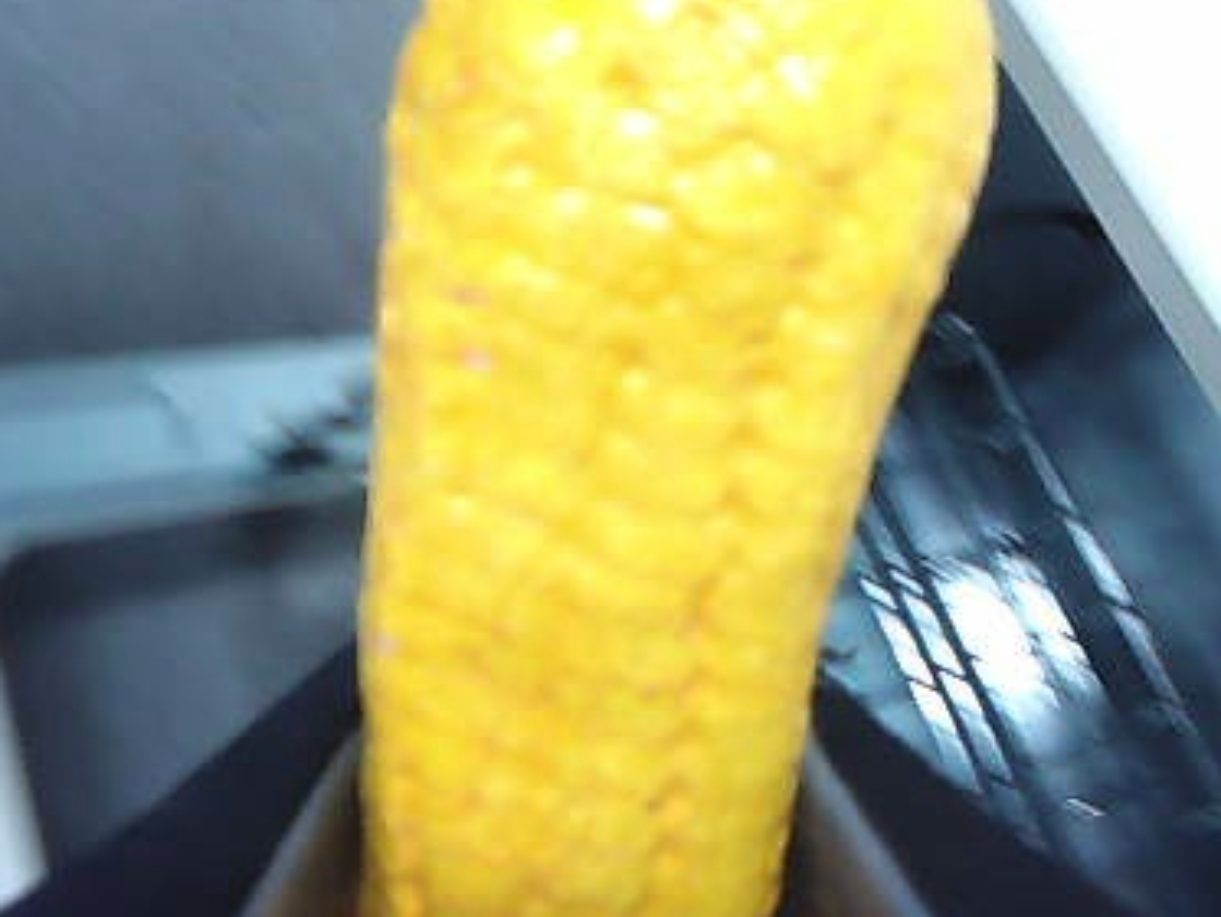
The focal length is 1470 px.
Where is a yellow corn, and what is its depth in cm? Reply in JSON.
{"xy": [692, 116], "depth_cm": 7.9}
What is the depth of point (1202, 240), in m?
0.196
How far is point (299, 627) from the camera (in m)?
0.328
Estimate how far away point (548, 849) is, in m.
0.092
